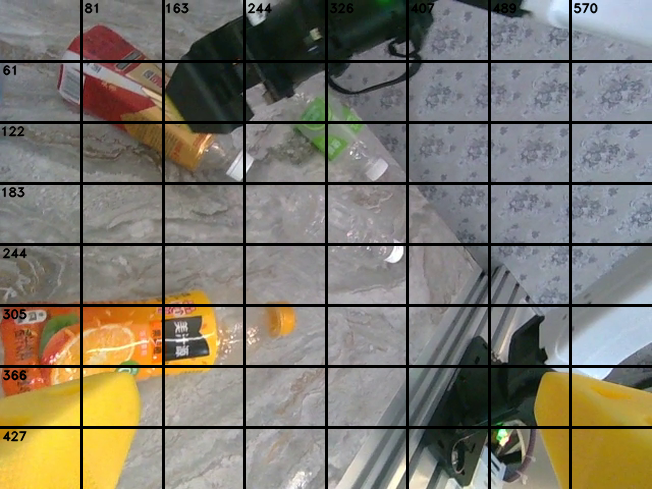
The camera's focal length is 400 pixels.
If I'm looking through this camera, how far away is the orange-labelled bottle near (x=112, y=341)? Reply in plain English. Along the camera's viewing axis, the orange-labelled bottle near (x=112, y=341) is 9.6 inches out.
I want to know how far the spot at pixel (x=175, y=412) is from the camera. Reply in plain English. In camera coordinates, the spot at pixel (x=175, y=412) has a depth of 11.8 inches.
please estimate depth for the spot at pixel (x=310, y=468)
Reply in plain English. The depth of the spot at pixel (x=310, y=468) is 13.4 inches.
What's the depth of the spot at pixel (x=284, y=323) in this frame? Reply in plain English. From the lens, the spot at pixel (x=284, y=323) is about 13.4 inches away.
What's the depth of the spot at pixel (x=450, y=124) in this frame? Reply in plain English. The spot at pixel (x=450, y=124) sits 27.0 inches from the camera.
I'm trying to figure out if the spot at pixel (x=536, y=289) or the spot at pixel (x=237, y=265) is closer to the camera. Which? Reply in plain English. Weighing the spot at pixel (x=536, y=289) against the spot at pixel (x=237, y=265) for camera distance, the nearer is the spot at pixel (x=237, y=265).
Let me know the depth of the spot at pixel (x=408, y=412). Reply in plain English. The depth of the spot at pixel (x=408, y=412) is 17.1 inches.
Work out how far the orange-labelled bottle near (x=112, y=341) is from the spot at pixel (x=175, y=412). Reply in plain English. The distance separating the orange-labelled bottle near (x=112, y=341) and the spot at pixel (x=175, y=412) is roughly 3.5 inches.
